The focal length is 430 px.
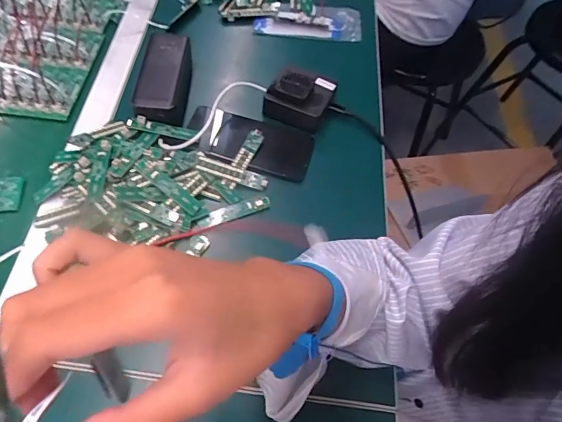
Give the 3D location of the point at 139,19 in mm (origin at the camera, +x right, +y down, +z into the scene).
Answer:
(-206, -279, 611)

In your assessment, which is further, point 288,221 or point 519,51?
point 519,51

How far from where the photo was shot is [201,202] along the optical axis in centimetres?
46.9

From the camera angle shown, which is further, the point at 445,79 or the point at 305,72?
the point at 445,79

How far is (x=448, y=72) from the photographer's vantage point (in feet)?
3.46

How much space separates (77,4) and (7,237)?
13.25 inches

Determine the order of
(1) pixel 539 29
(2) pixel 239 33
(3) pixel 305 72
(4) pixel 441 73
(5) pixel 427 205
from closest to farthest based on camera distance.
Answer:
(3) pixel 305 72
(2) pixel 239 33
(5) pixel 427 205
(4) pixel 441 73
(1) pixel 539 29

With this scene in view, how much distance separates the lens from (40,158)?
0.48 m

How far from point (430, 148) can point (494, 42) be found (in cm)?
42.8

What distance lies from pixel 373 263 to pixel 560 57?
959mm

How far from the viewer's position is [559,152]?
4.205 ft

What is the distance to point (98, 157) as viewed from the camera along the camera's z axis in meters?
0.45

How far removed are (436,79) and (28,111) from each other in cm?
89.3

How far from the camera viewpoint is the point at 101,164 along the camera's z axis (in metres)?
0.45

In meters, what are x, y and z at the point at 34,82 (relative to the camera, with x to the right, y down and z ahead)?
(-0.296, -0.154, 0.493)

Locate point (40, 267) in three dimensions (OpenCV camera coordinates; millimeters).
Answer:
(-105, 25, 179)

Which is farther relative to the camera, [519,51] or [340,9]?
[519,51]

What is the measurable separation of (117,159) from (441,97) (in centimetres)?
107.0

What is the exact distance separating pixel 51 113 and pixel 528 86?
1.49 metres

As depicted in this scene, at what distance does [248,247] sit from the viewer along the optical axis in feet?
1.53

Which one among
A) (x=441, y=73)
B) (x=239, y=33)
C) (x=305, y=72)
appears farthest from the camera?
(x=441, y=73)

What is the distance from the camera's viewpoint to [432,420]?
0.46 metres

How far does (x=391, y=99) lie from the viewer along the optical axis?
4.833 ft
